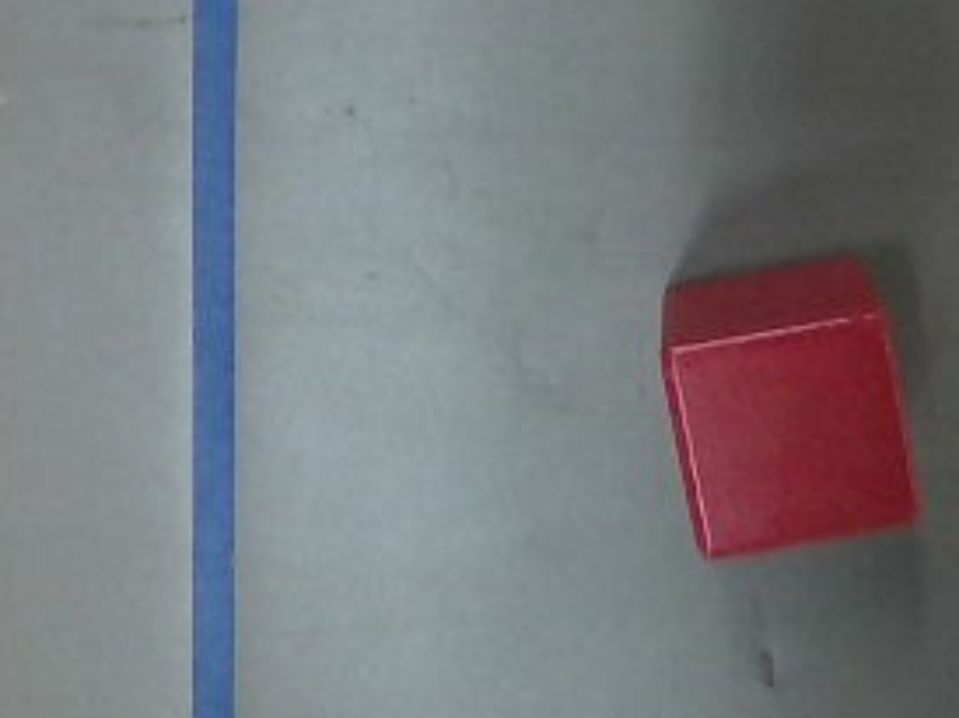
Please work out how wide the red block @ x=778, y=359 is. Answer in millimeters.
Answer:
Edge to edge, the red block @ x=778, y=359 spans 48 millimeters.
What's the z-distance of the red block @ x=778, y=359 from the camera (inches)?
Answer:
The camera sees the red block @ x=778, y=359 at a depth of 13.6 inches.
